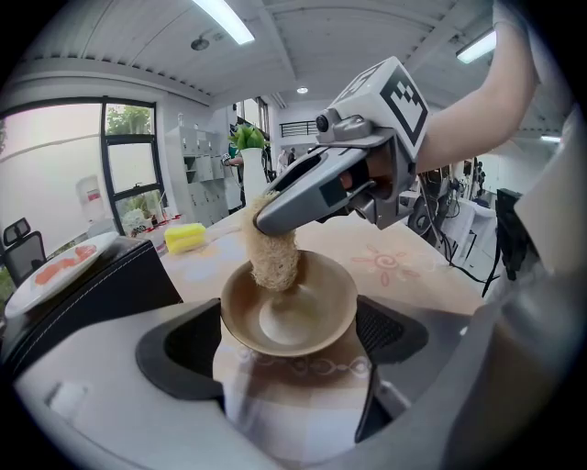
Q1. Is the point at (185,193) or the point at (210,175) the nearer one? Reply in plain English.
A1. Should be the point at (185,193).

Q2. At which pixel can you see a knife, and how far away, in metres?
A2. I don't see any knife in this image.

Q3. So how far is the point at (396,134) from the point at (182,236)? A rough figure will do. Reply in plain English.
A3. Looks like 0.37 m.

Q4. Locate a scrubber with one point.
A4. (273,256)

